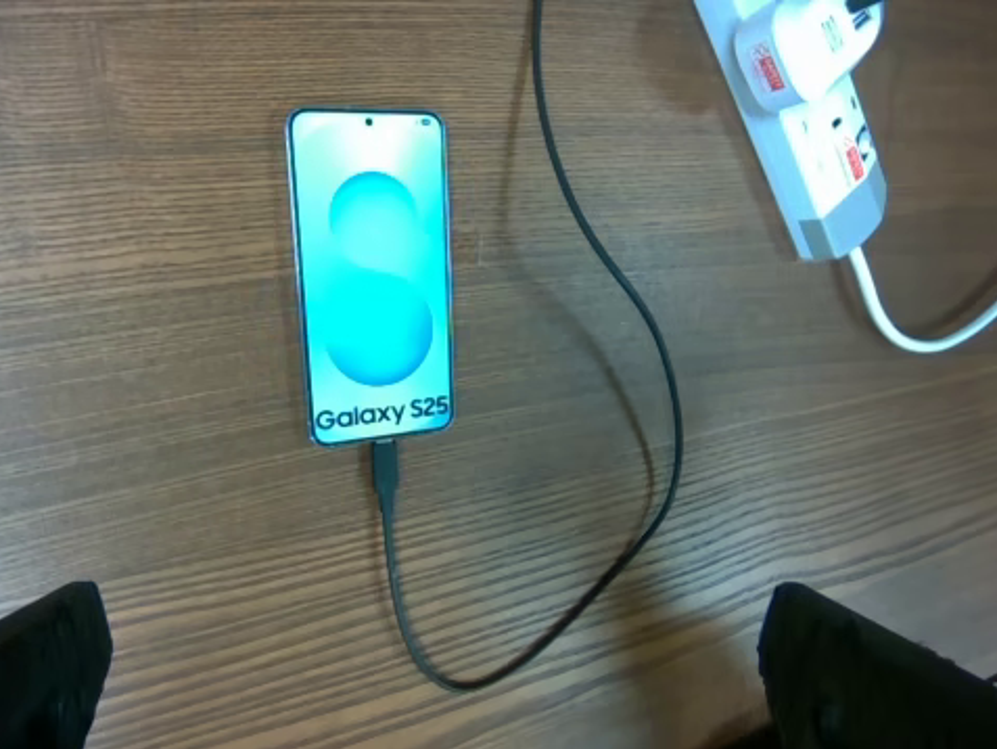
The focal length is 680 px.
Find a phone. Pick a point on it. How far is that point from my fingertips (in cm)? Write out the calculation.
Where the fingertips would meet: pixel (435, 618), depth ≈ 9.5 cm
Phone: pixel (364, 153), depth ≈ 29.2 cm
Ahead = object depth - fingertip depth = 29.2 - 9.5 = 19.7 cm
Right of the fingertips ≈ -3.3 cm
Down from the fingertips ≈ -13.1 cm
Distance = √(ahead² + right² + down²) = √(19.7² + (-3.3)² + (-13.1)²) = 23.9 cm
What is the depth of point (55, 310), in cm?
26.5
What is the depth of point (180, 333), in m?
0.284
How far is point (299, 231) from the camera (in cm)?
29.0
